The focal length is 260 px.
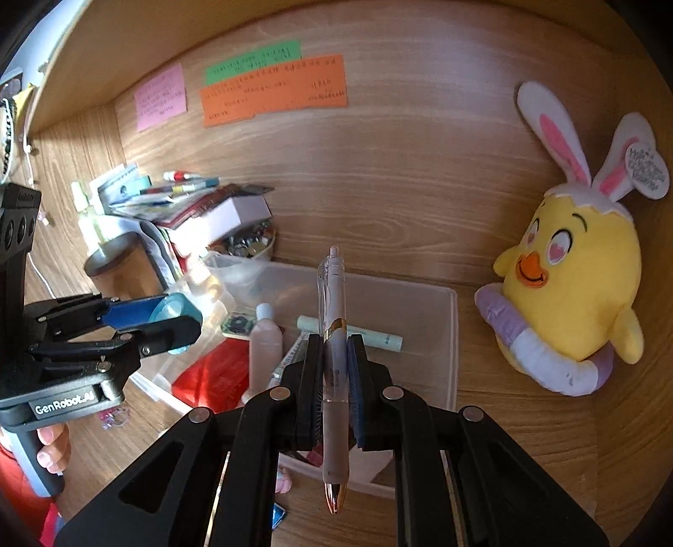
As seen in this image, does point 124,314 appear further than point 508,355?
No

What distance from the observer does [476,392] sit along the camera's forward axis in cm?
19.3

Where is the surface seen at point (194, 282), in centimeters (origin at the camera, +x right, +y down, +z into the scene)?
(-14.6, 0.4, 25.2)

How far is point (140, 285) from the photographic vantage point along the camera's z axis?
25.6 centimetres

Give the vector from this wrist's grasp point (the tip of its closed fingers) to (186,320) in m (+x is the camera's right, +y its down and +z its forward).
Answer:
(-0.086, -0.012, 0.005)

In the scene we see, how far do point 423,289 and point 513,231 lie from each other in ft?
0.52

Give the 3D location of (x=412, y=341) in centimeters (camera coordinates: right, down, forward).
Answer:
(7.9, 6.1, 23.9)

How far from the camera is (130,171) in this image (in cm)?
35.3

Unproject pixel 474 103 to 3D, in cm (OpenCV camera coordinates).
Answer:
(14.2, -17.4, 18.4)

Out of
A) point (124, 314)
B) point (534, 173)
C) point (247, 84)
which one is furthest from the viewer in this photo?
point (247, 84)

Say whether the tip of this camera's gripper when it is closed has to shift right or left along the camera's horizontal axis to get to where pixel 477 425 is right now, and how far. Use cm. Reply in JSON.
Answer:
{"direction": "right", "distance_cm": 4.3}

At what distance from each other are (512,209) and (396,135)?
15.4 cm

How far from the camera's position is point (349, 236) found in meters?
0.33

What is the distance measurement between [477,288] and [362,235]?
169 mm

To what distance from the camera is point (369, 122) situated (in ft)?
0.78

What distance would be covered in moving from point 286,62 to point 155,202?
0.24 meters

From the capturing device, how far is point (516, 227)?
0.795ft

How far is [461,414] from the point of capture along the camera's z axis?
0.07 metres

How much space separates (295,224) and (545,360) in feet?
1.06

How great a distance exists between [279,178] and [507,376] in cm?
34.9

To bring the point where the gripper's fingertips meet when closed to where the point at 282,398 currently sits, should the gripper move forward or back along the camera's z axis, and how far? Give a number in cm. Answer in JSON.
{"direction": "back", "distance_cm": 5.4}

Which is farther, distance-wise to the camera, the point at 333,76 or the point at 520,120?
the point at 333,76

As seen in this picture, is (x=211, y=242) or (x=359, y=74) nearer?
(x=359, y=74)

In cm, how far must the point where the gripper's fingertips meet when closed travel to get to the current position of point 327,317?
2.1

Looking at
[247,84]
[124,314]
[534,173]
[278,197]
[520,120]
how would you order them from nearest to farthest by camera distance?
1. [124,314]
2. [520,120]
3. [534,173]
4. [247,84]
5. [278,197]

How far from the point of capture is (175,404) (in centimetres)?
13.1

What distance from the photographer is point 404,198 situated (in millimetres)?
278
